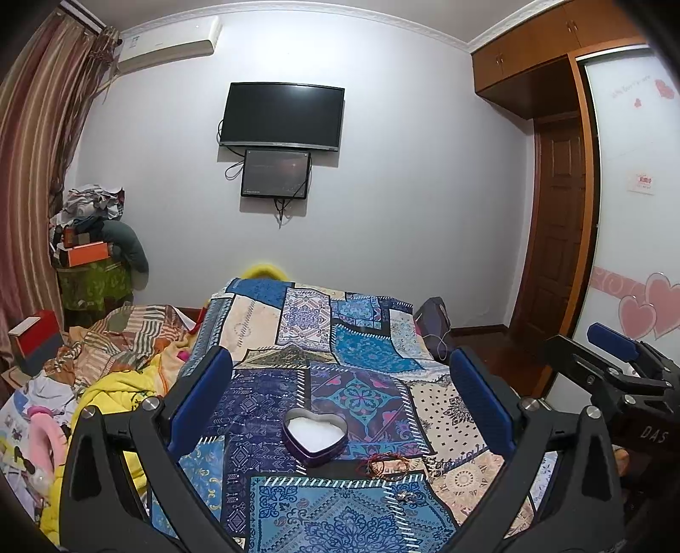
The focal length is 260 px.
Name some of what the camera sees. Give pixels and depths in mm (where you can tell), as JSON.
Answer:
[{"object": "yellow garment", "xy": [115, 396]}, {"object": "purple heart-shaped tin", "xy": [315, 438], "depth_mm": 331}, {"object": "patchwork blue cloth", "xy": [336, 349]}, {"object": "TV", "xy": [281, 117], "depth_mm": 1345}]

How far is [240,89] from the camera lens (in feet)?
4.070

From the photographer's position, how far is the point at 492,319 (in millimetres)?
2108

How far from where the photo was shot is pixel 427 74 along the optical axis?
1456mm

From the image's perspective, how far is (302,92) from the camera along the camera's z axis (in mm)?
1322

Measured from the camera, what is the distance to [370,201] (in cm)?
164.3

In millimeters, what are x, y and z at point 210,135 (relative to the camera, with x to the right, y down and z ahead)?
(-839, -884, 1349)

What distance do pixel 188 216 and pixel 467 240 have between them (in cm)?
200.3

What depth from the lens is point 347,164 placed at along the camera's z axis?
1556 millimetres

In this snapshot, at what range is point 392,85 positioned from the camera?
1.453m

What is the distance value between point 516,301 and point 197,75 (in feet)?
10.308

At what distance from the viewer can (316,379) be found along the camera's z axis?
0.483m

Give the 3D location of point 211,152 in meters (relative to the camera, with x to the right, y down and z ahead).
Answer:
(-0.821, -0.769, 1.383)

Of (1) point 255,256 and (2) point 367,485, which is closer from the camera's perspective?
(2) point 367,485

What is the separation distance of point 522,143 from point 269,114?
214.3cm

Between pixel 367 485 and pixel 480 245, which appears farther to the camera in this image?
pixel 480 245

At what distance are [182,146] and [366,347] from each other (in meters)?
1.626

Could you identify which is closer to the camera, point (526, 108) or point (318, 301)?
point (318, 301)
